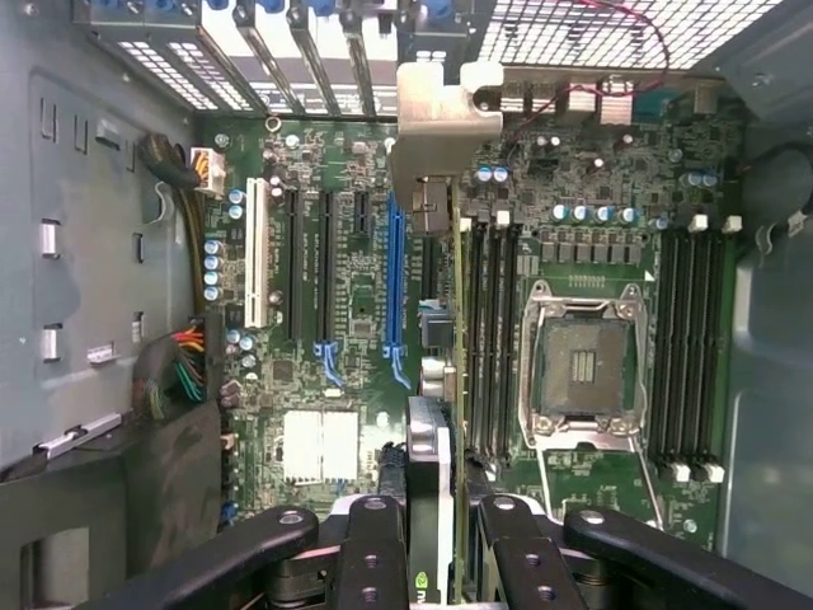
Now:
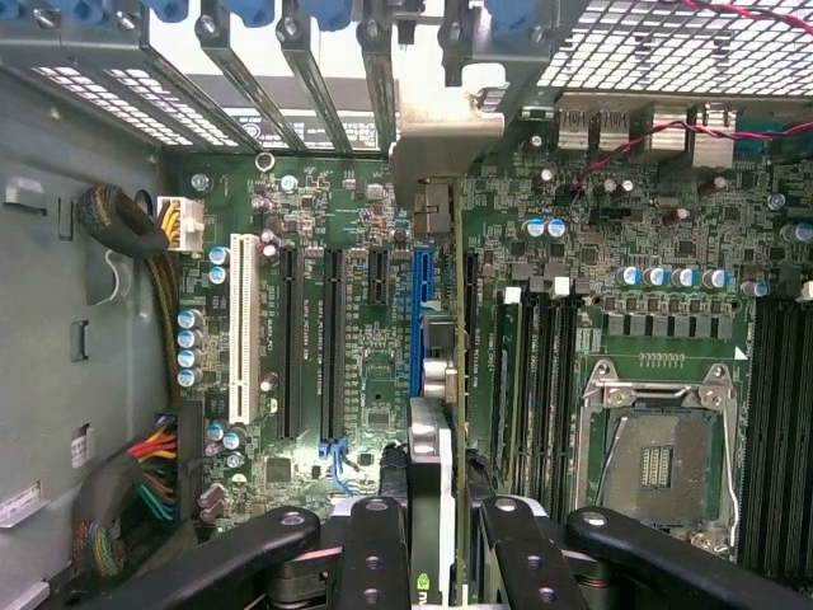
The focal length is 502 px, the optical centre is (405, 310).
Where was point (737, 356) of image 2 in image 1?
[646, 278]
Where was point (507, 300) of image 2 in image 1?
[460, 228]
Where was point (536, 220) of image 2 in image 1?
[485, 168]
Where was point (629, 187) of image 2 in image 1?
[556, 142]
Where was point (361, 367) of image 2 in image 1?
[348, 287]
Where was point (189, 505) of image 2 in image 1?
[214, 391]
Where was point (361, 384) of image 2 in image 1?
[348, 300]
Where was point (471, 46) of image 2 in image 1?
[415, 26]
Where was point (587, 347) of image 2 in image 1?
[527, 271]
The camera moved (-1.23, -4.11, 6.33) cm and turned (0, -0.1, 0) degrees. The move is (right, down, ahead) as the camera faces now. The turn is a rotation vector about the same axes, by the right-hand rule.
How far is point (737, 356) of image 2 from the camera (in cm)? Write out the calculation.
In image 1: (646, 278)
Lens distortion: small
With the camera's turn undone = (646, 278) rotated by (0, 0.1, 0) degrees = (647, 278)
Parallax in x = 647 - 737 = -90 px
Pixels from centre = 647 - 405 = 242 px
Depth = (focal length * move right - pixels from centre * move ahead) / parallax = (502 * (-1.23) - 242 * 6.33) / (-90) = (-617.46 - 1531.86) / (-90) = -2149.32 / (-90) = 23.9 cm
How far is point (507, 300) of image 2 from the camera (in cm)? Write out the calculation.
In image 1: (460, 228)
Lens distortion: small
With the camera's turn undone = (460, 228) rotated by (0, 0.1, 0) degrees = (461, 228)
Parallax in y = 228 - 300 = -72 px
Pixels from centre = 228 - 310 = -82 px
Depth = (focal length * move down - pixels from centre * move ahead) / parallax = (502 * (-4.11) - (-82) * 6.33) / (-72) = (-2063.22 - (-519.06)) / (-72) = -1544.16 / (-72) = 21.4 cm
